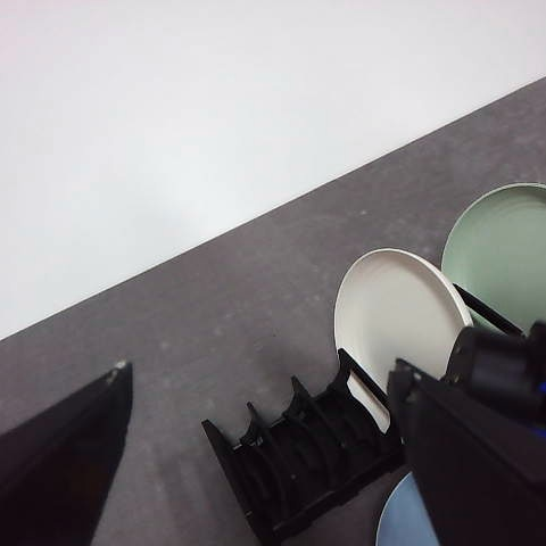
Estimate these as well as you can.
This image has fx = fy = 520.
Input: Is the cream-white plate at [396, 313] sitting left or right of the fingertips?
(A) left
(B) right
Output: (B)
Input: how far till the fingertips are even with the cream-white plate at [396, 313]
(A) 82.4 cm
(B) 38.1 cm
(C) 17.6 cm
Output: (B)
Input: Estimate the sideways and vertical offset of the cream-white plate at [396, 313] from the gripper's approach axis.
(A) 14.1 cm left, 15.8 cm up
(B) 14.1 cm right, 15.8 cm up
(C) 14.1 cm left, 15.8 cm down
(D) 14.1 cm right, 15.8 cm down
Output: (D)
